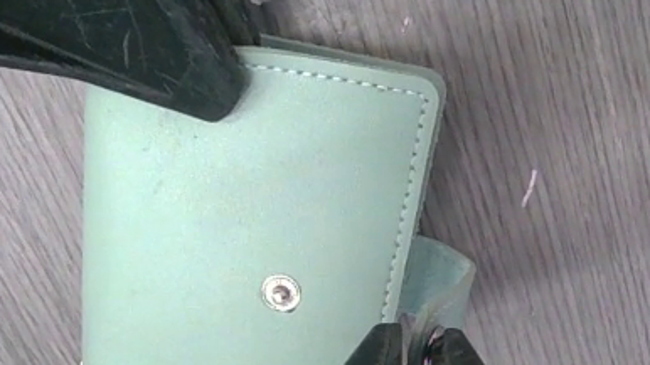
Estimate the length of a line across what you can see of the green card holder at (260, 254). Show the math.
True span ≈ 8.5 cm
Opposite edges: (85, 249), (450, 249)
Span in the image = 450 − 85 = 365 px
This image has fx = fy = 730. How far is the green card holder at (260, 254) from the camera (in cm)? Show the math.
Depth = focal length × true span / span in the image = 730 × 8.5 / 365 = 17.0 cm
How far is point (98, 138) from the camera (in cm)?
15.5
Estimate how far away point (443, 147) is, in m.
0.175
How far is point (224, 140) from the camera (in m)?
0.150
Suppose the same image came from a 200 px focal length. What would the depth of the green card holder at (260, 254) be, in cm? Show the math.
Depth = focal length × true span / span in the image = 200 × 8.5 / 365 = 4.7 cm
